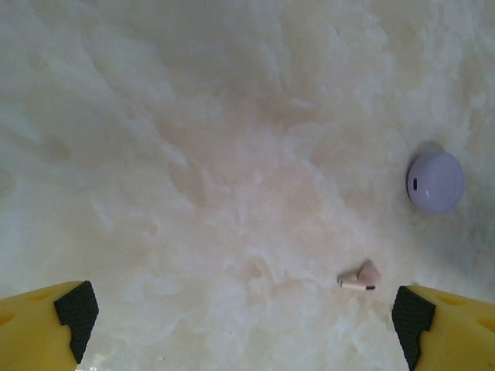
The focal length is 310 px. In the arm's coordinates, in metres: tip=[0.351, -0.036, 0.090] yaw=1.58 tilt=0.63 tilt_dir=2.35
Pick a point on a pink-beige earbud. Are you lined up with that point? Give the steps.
Pink-beige earbud: at (362, 278)
Spot straight below the gripper: (177, 248)
Offset right in the image ≈ 0.130 m
Offset up in the image ≈ -0.033 m
Image right, in the arm's axes = (cos(yaw), sin(yaw)) = (cos(1.58), sin(1.58)) = (-0.009, 1.000)
Image up, in the arm's axes = (-sin(yaw), cos(yaw)) = (-1.000, -0.009)
Move = offset right × image right + offset up × image up = 0.130 × (-0.009, 1.000) + (-0.033) × (-1.000, -0.009) = (0.032, 0.130) m
Target = tip + move = (0.351, -0.036) + (0.032, 0.130) = (0.383, 0.094) m
Length of the move = √(0.032² + 0.130²) = 0.134 m
Lined up (within 0.02 m)? 0.134 ≥ 0.02, so no
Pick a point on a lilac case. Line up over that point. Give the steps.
Lilac case: at (435, 182)
Spot straight below the gripper: (177, 248)
Offset right in the image ≈ 0.188 m
Offset up in the image ≈ 0.034 m
Image right, in the arm's axes = (cos(yaw), sin(yaw)) = (cos(1.58), sin(1.58)) = (-0.009, 1.000)
Image up, in the arm's axes = (-sin(yaw), cos(yaw)) = (-1.000, -0.009)
Move = offset right × image right + offset up × image up = 0.188 × (-0.009, 1.000) + 0.034 × (-1.000, -0.009) = (-0.036, 0.188) m
Target = tip + move = (0.351, -0.036) + (-0.036, 0.188) = (0.315, 0.152) m
Length of the move = √((-0.036)² + 0.188²) = 0.191 m
Lined up before moving (within 0.02 m)? 0.191 ≥ 0.02, so no
